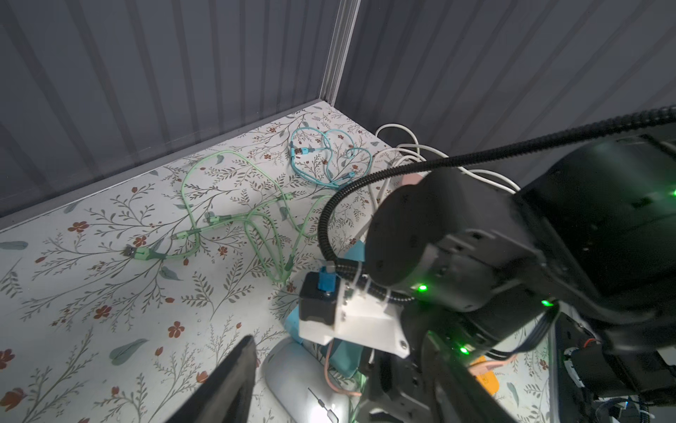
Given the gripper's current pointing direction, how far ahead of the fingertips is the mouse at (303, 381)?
Estimated 3.6 in.
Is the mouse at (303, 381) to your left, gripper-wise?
yes
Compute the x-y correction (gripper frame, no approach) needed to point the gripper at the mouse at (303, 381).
Move 1.5 in to the left and 7.4 in down.
